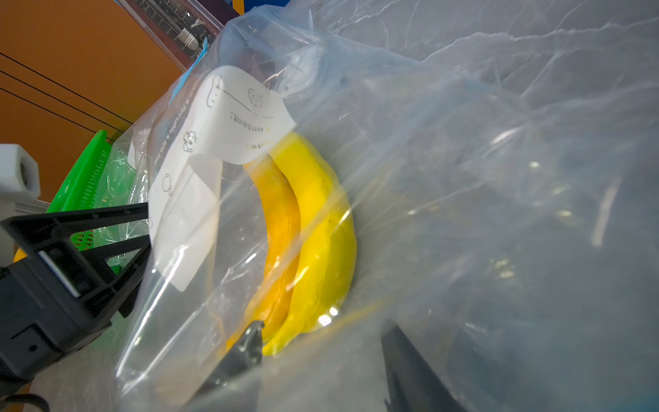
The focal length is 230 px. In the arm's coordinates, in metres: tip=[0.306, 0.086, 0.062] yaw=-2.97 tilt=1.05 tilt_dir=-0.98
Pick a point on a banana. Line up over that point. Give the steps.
Banana: at (310, 301)
Spot straight below the gripper: (377, 330)
Error right in the image ≈ -0.023 m
Error up in the image ≈ 0.014 m
Image right, in the arm's axes = (cos(yaw), sin(yaw)) = (cos(-2.97), sin(-2.97)) = (-0.985, -0.171)
Image up, in the arm's axes = (-sin(yaw), cos(yaw)) = (0.171, -0.985)
Move = error right × image right + error up × image up = -0.023 × (-0.985, -0.171) + 0.014 × (0.171, -0.985) = (0.025, -0.010) m
Goal = tip + move = (0.306, 0.086) + (0.025, -0.010) = (0.331, 0.076) m
Length of the move = √(0.025² + (-0.010)²) = 0.027 m
Already lined up (within 0.02 m)? 0.027 ≥ 0.02, so no
